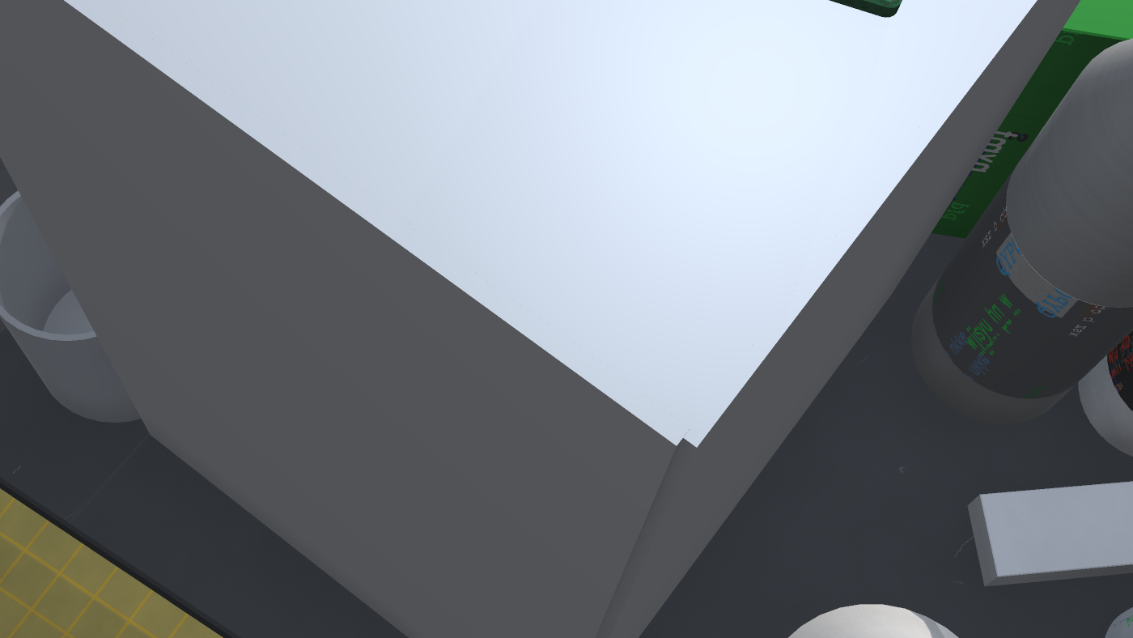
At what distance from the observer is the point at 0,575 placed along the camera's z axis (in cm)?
161.1

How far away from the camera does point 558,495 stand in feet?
1.35

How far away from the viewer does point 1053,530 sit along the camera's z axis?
2.555 feet

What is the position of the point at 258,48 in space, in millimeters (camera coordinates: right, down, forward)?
(-70, -62, 357)

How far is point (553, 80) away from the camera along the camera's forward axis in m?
0.36

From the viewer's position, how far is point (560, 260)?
13.47 inches

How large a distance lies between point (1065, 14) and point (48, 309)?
516 millimetres

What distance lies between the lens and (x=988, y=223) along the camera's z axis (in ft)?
2.36

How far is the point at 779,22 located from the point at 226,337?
23.0 centimetres

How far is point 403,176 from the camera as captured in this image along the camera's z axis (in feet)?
1.14

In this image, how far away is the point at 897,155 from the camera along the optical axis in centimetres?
35.8

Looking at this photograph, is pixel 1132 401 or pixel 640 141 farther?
pixel 1132 401

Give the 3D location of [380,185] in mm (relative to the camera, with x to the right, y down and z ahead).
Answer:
(-41, -29, 346)

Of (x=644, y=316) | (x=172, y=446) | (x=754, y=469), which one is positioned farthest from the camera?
(x=172, y=446)

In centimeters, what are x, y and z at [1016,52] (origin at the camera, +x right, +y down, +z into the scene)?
(12.5, -7.4, 43.7)

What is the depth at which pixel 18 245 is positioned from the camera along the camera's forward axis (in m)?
0.74

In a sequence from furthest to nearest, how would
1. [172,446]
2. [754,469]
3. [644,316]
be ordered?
[172,446] → [754,469] → [644,316]

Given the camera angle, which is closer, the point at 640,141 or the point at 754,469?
the point at 640,141

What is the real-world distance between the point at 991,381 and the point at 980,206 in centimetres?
10.4

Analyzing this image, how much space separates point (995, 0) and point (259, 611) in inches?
19.88

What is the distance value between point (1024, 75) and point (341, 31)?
0.31m

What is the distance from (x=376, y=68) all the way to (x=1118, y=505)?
1.823ft
